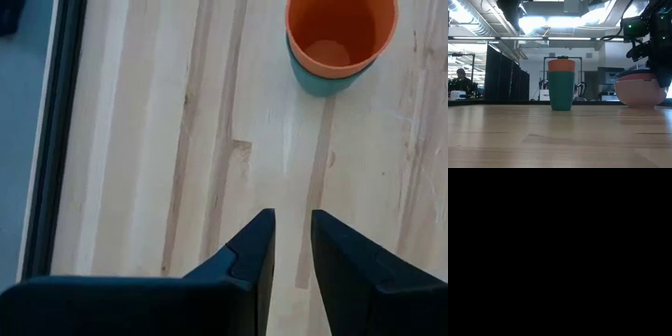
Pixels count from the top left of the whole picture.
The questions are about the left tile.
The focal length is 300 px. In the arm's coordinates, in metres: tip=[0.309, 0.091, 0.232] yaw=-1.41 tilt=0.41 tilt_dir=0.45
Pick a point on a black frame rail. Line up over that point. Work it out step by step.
Black frame rail: pixel (51, 140)
Spot straight below the gripper: (300, 197)
Gap right in the picture ≈ -0.297 m
Gap up in the picture ≈ 0.070 m
Picture right, in the arm's axes = (cos(yaw), sin(yaw)) = (cos(-1.41), sin(-1.41)) = (0.160, -0.987)
Picture up, in the arm's axes = (-sin(yaw), cos(yaw)) = (0.987, 0.160)
Move = gap right × picture right + gap up × picture up = -0.297 × (0.160, -0.987) + 0.070 × (0.987, 0.160) = (0.022, 0.304) m
Target = tip + move = (0.309, 0.091) + (0.022, 0.304) = (0.331, 0.395) m
Length of the move = √(0.022² + 0.304²) = 0.305 m
Lined up before the move (within 0.02 m)? 0.305 ≥ 0.02, so no
